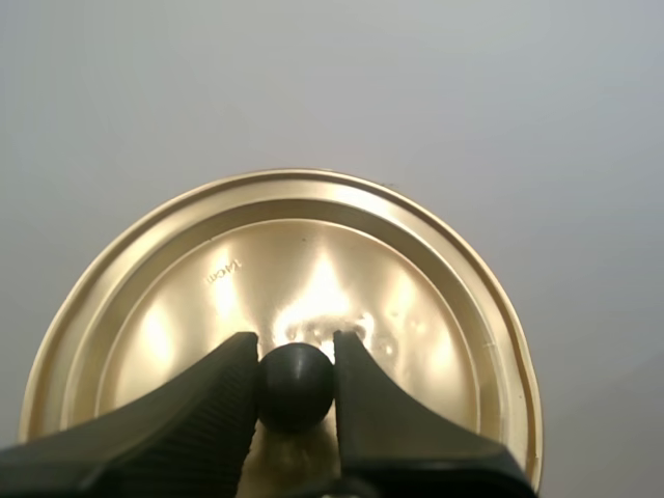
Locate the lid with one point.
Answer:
(415,281)

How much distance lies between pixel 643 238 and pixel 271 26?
38.4 cm

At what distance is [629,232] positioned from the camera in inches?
14.58

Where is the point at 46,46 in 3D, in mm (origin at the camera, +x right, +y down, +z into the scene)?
(-230, -158, 314)

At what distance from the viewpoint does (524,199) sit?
358mm

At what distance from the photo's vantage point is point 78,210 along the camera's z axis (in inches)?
13.12

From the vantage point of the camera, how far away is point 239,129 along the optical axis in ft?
1.11

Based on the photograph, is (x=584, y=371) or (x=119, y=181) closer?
(x=119, y=181)

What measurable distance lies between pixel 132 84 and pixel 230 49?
0.281ft

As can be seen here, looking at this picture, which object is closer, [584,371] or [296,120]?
[296,120]

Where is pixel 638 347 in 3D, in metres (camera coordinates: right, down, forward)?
(0.305, 0.101, 0.407)

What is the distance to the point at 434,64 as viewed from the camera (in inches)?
13.26

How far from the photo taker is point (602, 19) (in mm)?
329

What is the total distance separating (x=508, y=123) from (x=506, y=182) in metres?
0.05

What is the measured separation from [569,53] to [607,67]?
36 mm

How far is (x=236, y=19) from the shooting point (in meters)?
0.33

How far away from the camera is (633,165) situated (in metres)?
0.36
